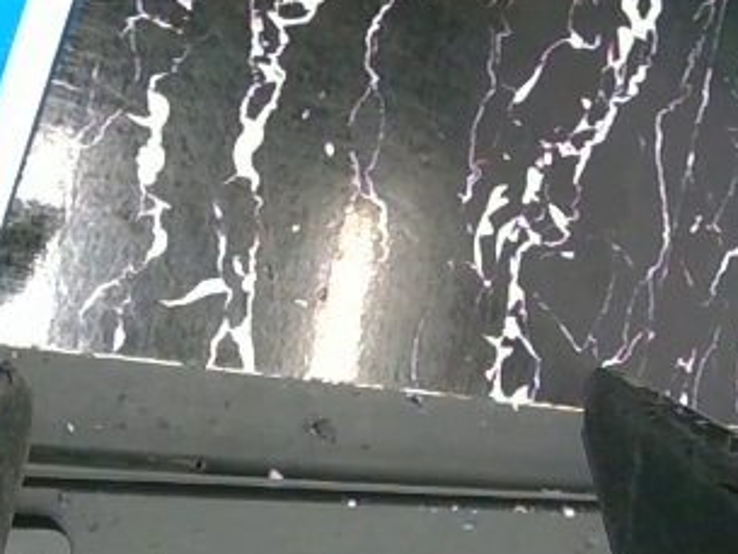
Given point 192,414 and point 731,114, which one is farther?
point 731,114

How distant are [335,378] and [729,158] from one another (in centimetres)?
22.0

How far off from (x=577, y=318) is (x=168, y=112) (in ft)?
0.644

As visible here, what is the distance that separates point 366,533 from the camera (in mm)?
358

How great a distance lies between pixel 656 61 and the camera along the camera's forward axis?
1.327ft

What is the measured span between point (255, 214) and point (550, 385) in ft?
0.510

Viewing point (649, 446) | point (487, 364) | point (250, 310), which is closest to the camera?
point (649, 446)

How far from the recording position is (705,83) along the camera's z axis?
1.383 ft

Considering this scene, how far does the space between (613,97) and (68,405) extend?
0.247 m

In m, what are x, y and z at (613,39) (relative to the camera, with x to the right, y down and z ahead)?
(0.100, -0.097, 0.390)

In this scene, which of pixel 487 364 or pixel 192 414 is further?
pixel 487 364

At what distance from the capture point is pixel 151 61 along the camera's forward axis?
0.290 m

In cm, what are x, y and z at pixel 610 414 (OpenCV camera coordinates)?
(3.6, 2.0, 14.2)

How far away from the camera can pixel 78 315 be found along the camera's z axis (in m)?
0.290

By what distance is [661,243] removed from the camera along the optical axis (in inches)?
16.62

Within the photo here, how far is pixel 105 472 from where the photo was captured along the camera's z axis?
31.5 cm

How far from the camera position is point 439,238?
0.358 meters

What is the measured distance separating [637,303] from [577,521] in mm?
99

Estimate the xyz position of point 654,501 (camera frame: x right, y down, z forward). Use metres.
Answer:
(0.037, 0.029, 0.123)

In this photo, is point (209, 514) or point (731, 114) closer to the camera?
point (209, 514)

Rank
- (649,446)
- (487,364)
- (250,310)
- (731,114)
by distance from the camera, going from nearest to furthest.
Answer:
(649,446)
(250,310)
(487,364)
(731,114)

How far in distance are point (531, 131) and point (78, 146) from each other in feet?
0.584

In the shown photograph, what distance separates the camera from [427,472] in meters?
0.385
